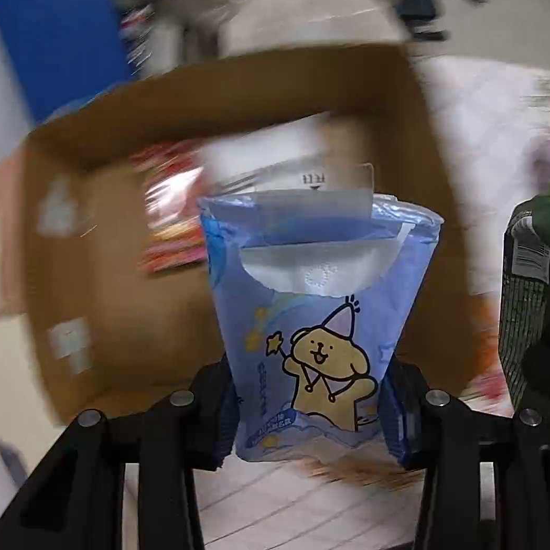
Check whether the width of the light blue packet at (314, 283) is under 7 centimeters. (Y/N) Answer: Y
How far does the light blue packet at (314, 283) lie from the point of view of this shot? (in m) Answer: 0.084 meters
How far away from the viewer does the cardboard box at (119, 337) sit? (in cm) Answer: 27.8 centimeters
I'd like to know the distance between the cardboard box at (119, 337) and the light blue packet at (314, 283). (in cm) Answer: 28.5 centimeters
